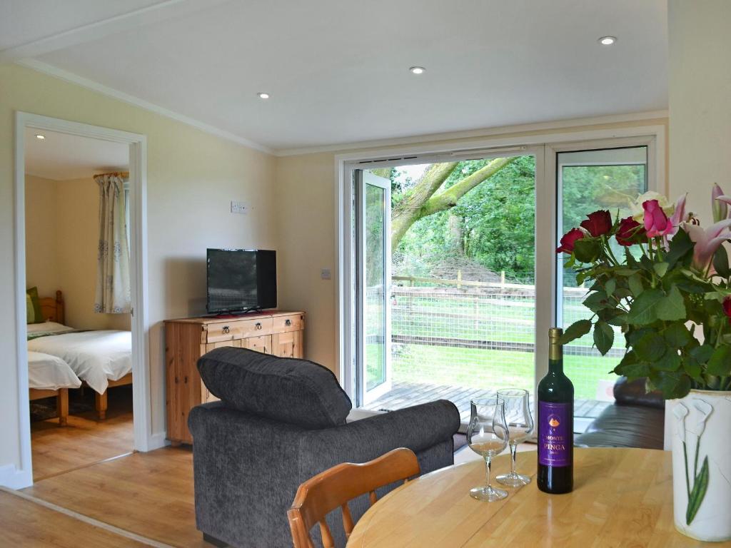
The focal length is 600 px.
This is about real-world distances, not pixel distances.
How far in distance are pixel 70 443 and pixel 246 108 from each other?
282 centimetres

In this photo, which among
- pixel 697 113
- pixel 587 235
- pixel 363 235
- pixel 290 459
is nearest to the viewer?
pixel 587 235

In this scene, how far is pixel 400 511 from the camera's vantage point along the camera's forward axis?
44.7 inches

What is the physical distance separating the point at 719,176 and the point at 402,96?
2.49m

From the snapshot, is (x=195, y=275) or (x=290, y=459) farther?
(x=195, y=275)

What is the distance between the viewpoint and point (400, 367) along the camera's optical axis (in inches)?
301

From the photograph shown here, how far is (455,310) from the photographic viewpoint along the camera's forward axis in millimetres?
7516

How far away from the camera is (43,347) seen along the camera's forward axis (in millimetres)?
5348

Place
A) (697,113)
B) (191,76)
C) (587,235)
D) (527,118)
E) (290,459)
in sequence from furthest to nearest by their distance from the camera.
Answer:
(527,118) → (191,76) → (290,459) → (697,113) → (587,235)

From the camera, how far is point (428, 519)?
1100 millimetres

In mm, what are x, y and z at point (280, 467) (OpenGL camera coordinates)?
(-326, -743, -2297)

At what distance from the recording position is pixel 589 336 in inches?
174

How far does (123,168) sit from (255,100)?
121 inches

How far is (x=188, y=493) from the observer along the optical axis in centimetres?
350

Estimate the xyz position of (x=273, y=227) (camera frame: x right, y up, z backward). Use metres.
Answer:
(-0.88, 0.45, -5.71)

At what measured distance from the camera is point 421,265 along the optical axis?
311 inches

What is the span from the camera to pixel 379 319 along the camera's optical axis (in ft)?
19.0

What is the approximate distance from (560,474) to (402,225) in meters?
6.93

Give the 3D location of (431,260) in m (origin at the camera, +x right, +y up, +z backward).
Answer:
(0.87, 0.18, -7.87)

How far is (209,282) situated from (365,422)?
2699 millimetres

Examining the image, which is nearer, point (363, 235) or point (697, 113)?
point (697, 113)

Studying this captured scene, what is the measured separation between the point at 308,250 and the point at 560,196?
2.30 metres

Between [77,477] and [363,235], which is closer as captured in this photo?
[77,477]
